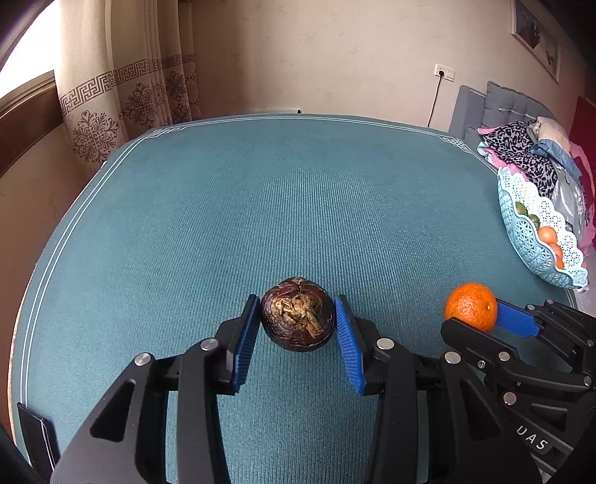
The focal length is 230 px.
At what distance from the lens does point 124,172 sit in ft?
0.860

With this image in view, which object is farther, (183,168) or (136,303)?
(183,168)

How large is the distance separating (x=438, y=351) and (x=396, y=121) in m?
1.530

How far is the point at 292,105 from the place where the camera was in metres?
1.166

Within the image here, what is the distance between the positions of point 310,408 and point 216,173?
0.836 ft

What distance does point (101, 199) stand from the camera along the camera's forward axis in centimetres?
22.2

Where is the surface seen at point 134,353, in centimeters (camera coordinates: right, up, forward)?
(-11.5, -7.8, 12.0)

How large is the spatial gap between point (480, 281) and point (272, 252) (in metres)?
0.203

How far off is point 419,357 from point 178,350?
0.141m

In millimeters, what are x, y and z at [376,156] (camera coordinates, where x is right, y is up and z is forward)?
(118, 128, 303)

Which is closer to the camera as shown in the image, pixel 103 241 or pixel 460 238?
pixel 103 241

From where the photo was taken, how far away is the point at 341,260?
0.597 feet

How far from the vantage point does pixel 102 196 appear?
22.7 centimetres

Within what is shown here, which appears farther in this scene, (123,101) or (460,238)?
(123,101)

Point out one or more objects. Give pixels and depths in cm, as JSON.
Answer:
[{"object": "worktop", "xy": [298, 209], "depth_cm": 21.8}]

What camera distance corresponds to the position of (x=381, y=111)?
119.7 centimetres

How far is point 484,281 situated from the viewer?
0.168 metres

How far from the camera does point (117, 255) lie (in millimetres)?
170
